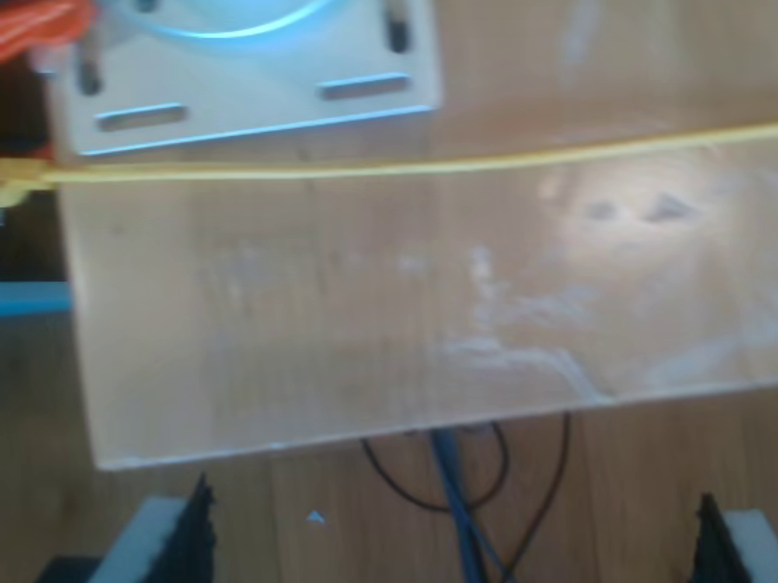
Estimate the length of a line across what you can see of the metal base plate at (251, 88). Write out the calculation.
True size ≈ 13.2 cm
Opposite edges: (36, 68), (437, 41)
Size in the image = √((437 − 36)² + (68 − 41)²) = 402 px
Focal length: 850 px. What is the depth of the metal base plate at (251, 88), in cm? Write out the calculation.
Depth = focal length × true size / size in the image = 850 × 13.2 / 402 = 27.9 cm
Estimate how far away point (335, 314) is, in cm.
29.8
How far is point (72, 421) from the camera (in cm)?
104.5
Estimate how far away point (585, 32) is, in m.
0.295
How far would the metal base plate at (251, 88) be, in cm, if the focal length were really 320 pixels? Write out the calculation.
Depth = focal length × true size / size in the image = 320 × 13.2 / 402 = 10.5 cm
